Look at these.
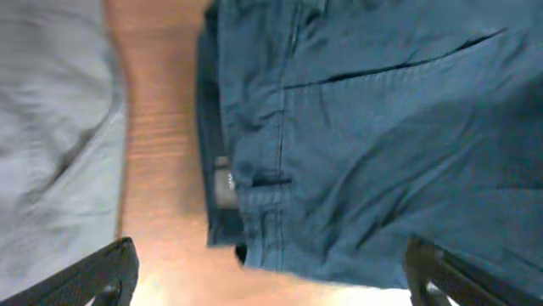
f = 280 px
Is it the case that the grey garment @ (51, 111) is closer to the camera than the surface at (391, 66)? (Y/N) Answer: Y
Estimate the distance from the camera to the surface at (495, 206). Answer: 0.257 meters
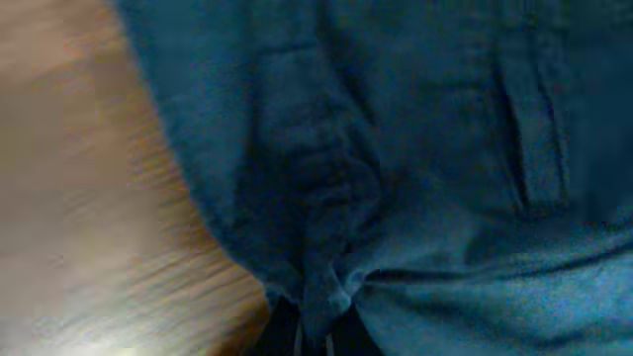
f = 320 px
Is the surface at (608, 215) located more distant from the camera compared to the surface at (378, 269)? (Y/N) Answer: Y
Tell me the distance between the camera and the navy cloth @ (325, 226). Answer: 0.111 meters
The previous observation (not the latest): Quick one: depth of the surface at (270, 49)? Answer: 0.221 meters
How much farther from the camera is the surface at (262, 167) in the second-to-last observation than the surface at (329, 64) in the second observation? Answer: 0.118 meters
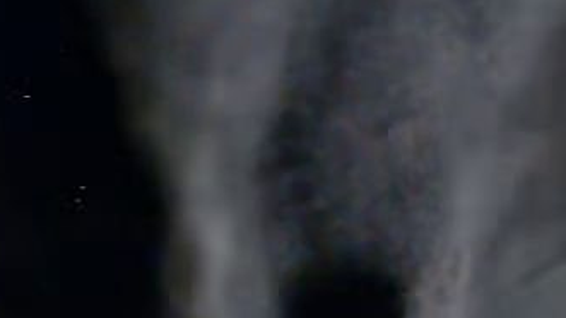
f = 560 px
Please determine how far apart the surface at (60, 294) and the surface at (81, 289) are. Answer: 0.006 meters
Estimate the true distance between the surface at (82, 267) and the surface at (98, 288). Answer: 0.008 meters
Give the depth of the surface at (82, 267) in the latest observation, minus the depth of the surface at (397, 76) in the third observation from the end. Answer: -0.052 meters
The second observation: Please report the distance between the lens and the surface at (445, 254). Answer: 0.123 meters
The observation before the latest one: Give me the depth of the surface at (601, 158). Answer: 0.138 meters
